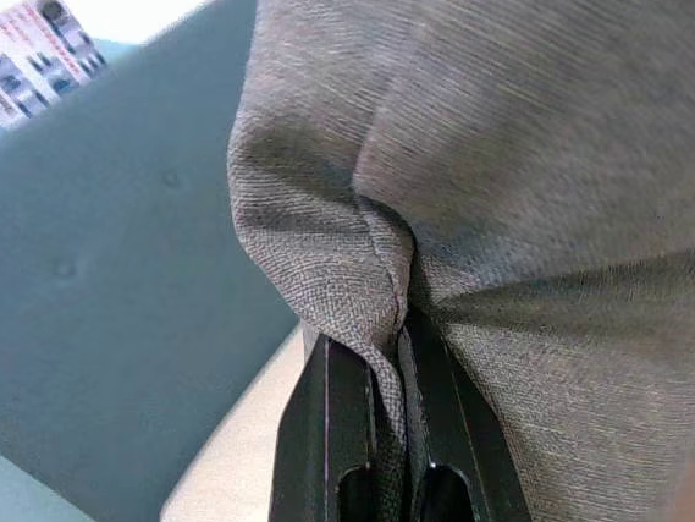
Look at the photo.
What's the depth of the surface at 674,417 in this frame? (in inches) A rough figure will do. 4 inches.
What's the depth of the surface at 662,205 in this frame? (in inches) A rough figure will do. 3 inches.
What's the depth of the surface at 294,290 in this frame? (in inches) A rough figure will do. 4 inches.
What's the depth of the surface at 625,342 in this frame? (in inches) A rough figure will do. 4 inches.
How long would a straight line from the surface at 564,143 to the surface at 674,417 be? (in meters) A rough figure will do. 0.06 meters.
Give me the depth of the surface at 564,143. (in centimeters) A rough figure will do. 6 centimeters.
